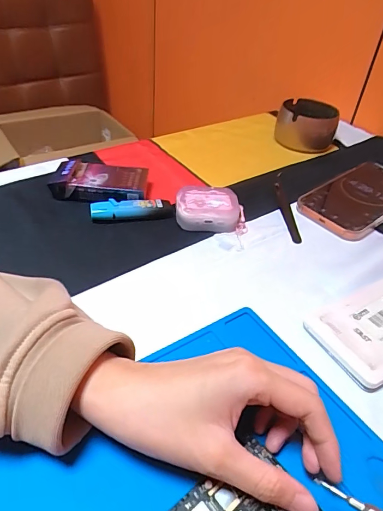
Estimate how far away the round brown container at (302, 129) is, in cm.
57.4
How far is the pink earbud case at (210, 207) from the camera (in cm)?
40.1
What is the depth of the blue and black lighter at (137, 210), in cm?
40.6
